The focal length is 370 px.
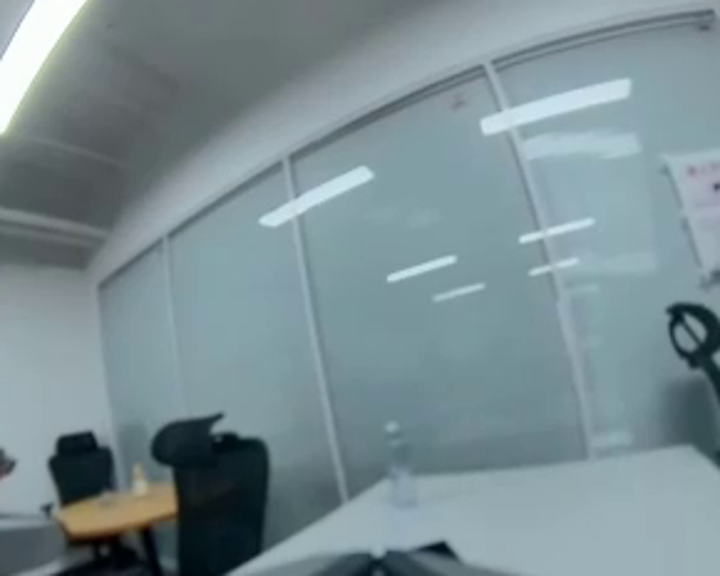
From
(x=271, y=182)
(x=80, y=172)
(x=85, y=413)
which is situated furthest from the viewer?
(x=80, y=172)

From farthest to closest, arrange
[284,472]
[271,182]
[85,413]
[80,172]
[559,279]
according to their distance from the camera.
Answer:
[80,172] → [85,413] → [271,182] → [284,472] → [559,279]

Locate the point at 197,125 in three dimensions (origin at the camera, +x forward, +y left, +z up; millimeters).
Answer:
(2582, 1149, 1194)

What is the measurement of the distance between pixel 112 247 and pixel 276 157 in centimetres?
191.9

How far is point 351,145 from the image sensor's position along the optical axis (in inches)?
73.73

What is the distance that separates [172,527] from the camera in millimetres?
2182

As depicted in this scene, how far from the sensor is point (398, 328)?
5.191 feet

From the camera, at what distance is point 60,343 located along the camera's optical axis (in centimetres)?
275.2

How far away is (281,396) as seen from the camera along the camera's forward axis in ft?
6.01

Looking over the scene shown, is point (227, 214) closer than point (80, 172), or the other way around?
point (227, 214)

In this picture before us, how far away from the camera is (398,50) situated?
184.7cm

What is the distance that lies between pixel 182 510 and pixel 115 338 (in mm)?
2260

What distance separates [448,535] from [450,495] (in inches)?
10.65

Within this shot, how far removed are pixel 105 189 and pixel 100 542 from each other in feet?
10.03

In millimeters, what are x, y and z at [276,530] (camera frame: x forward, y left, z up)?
(1734, 476, -1298)

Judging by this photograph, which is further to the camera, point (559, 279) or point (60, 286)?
point (60, 286)

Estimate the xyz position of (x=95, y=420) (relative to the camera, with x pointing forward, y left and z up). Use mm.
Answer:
(2689, 2283, -1026)

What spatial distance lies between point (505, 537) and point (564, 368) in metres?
0.83

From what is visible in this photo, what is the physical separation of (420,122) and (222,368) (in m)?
1.66

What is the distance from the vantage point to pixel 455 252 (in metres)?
1.52

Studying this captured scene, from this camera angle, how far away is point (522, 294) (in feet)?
4.46

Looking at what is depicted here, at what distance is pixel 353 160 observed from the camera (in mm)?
1848
